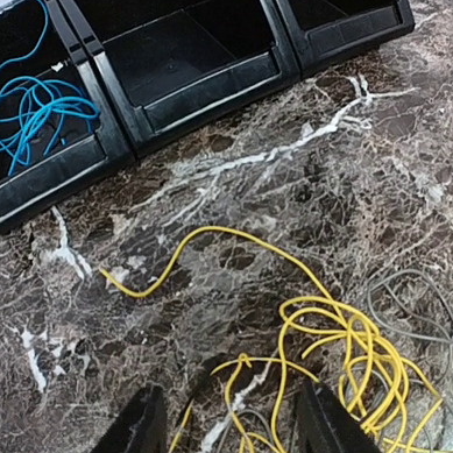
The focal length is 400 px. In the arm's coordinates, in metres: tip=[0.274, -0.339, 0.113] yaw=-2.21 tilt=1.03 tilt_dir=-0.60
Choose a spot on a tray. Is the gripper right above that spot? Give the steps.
Tray: at (198, 97)
Where the gripper would land: (244, 417)
Gap right in the image ≈ -0.021 m
Gap up in the image ≈ 0.175 m
Image right, in the arm's axes = (cos(yaw), sin(yaw)) = (cos(-2.21), sin(-2.21)) = (-0.597, -0.803)
Image up, in the arm's axes = (-sin(yaw), cos(yaw)) = (0.803, -0.597)
Move = gap right * image right + gap up * image up = -0.021 * (-0.597, -0.803) + 0.175 * (0.803, -0.597) = (0.153, -0.088) m
Goal = tip + move = (0.274, -0.339) + (0.153, -0.088) = (0.427, -0.427) m
Length of the move = sqrt(0.153^2 + (-0.088)^2) = 0.177 m
Lined up (within 0.02 m)? 0.177 >= 0.02, so no
